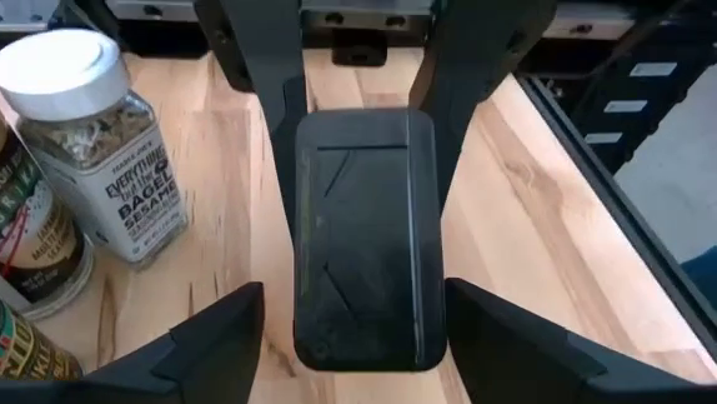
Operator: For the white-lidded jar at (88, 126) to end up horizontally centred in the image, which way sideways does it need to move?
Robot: right
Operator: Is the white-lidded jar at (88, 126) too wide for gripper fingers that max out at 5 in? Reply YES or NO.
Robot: NO
